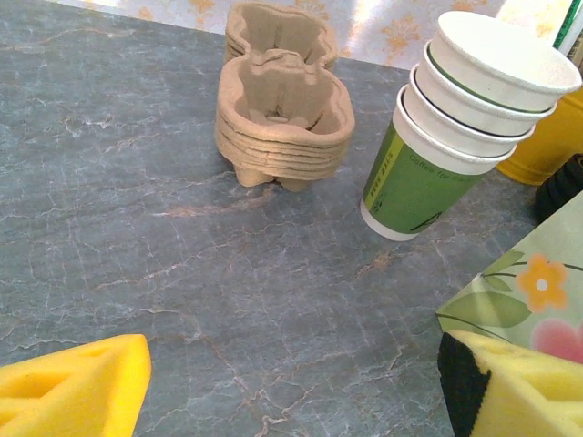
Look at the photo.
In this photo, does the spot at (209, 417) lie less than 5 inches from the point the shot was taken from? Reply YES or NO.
NO
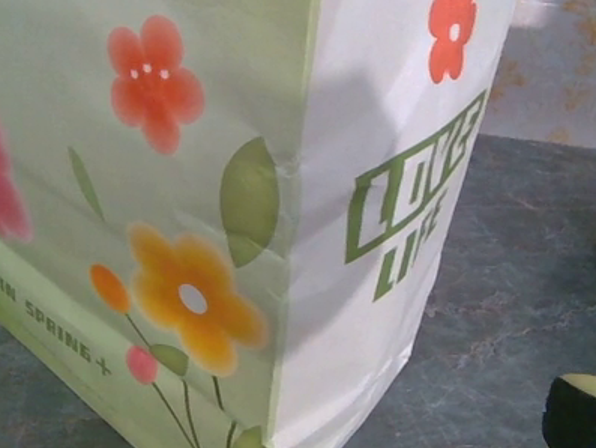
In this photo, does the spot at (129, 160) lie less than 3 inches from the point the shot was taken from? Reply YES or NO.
NO
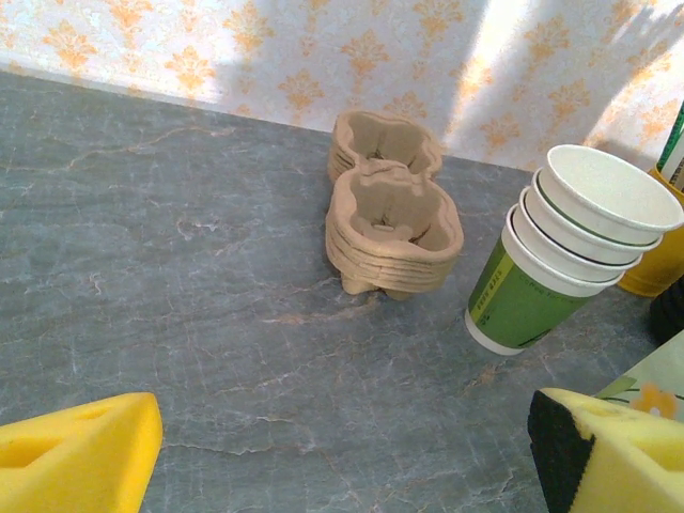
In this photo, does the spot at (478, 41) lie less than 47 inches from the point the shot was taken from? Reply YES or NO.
YES
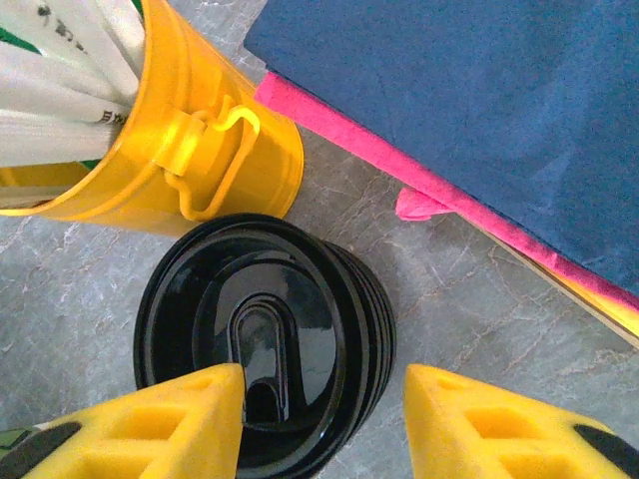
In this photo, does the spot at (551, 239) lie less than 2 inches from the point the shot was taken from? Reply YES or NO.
NO
